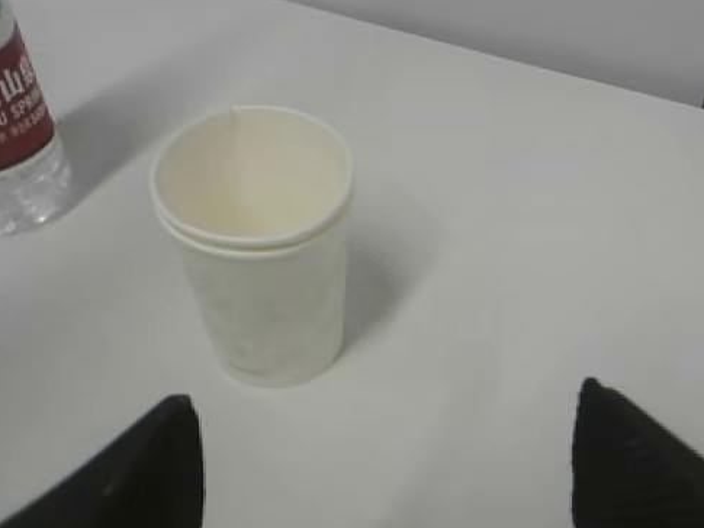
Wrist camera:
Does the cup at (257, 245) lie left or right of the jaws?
Should be left.
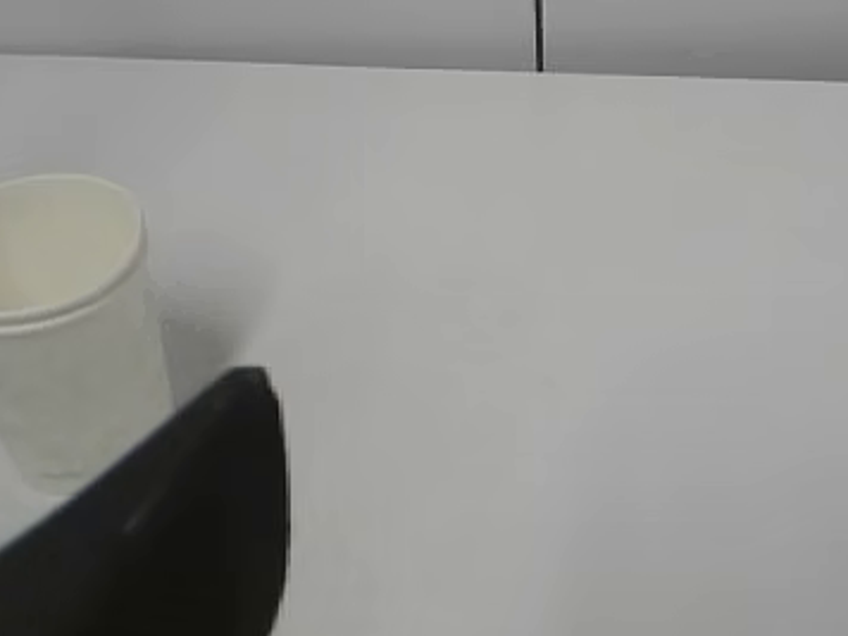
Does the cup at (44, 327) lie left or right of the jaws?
Should be left.
